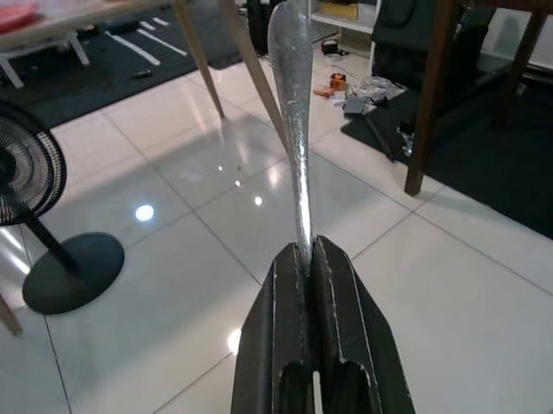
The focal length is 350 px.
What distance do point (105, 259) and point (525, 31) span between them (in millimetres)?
1534

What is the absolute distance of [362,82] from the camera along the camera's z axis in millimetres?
1719

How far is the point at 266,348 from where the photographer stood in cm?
6.8

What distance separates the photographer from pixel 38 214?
34.54 inches

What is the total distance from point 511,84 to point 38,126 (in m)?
1.501

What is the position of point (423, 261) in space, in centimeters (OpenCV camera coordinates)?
(39.1, 15.3, 94.7)

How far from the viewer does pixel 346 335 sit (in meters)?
0.069

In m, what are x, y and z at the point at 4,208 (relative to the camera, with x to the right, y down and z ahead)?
(-0.659, 0.007, 0.830)

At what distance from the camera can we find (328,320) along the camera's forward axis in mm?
72

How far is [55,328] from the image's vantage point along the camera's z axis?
947mm

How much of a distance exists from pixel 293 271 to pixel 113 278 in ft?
3.568

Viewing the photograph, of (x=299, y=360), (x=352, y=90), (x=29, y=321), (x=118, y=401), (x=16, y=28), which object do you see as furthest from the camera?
(x=352, y=90)

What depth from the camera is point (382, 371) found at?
6.4 cm

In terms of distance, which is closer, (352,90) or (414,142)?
(414,142)

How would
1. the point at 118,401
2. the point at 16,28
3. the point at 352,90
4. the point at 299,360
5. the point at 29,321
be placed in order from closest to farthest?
the point at 299,360, the point at 16,28, the point at 118,401, the point at 29,321, the point at 352,90

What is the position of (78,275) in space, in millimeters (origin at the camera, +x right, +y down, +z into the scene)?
(-605, 211, 1042)

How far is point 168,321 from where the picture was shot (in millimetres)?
915

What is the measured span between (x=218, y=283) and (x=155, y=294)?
0.584 ft

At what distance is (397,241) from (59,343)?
95.9cm

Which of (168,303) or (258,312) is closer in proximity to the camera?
(258,312)

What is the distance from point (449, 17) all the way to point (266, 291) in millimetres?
895

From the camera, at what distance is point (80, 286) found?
1.013 meters

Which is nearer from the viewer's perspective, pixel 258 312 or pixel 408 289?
pixel 258 312
